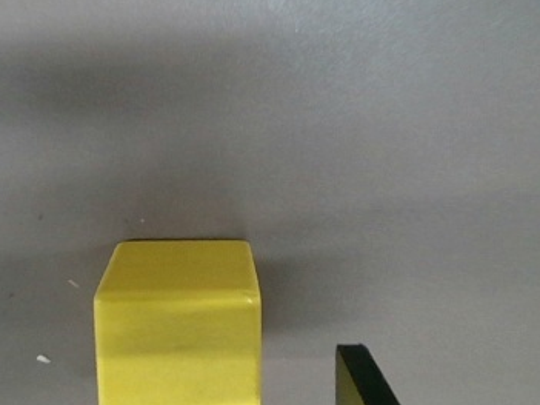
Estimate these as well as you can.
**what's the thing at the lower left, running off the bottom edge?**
A yellow block

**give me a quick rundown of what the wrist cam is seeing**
A smooth grey surface fills most of the view, with a yellow block at the lower left. A dark-edged piece, likely a gripper finger, pokes in at the bottom right of centre. There are a few tiny pale specks on the surface near the left edge, and the rest is clear.

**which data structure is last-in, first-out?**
A stack

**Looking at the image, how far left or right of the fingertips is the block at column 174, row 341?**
It's 0.3 cm right.

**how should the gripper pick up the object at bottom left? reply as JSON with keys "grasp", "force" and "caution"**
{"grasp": "close on two opposite side faces", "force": "light to moderate", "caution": "lower part is out of frame, so check there's clearance first"}

